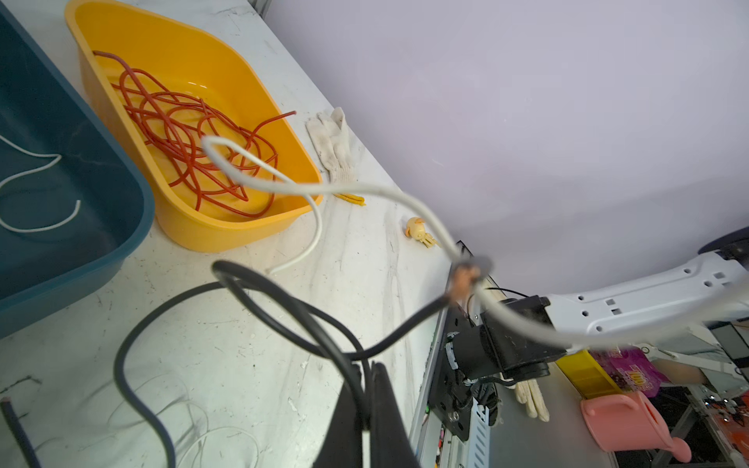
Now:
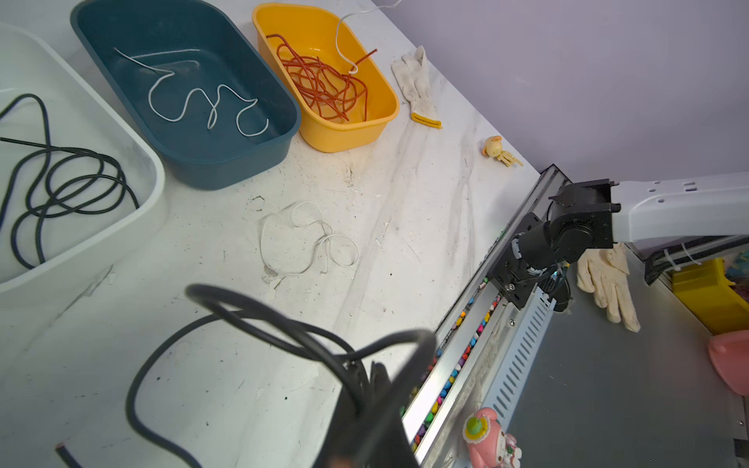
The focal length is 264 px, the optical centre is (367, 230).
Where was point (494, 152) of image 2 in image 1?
[417, 235]
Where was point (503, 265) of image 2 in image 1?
[443, 383]
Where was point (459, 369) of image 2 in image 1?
out of view
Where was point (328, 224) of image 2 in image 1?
[199, 401]
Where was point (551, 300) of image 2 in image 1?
[485, 409]
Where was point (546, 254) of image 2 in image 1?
[484, 364]
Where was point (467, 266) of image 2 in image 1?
[408, 399]
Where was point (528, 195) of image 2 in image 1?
[448, 279]
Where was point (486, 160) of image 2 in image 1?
[409, 241]
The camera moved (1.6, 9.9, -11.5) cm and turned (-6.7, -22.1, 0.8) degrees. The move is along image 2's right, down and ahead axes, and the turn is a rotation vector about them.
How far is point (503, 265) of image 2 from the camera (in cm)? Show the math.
Same point in image 1: (443, 383)
Lens distortion: small, but non-square pixels can throw off triangulation
Estimated depth ~ 42.9 cm
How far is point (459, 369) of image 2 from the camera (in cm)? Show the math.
Same point in image 1: out of view, so can't triangulate
Estimated depth ~ 33.5 cm
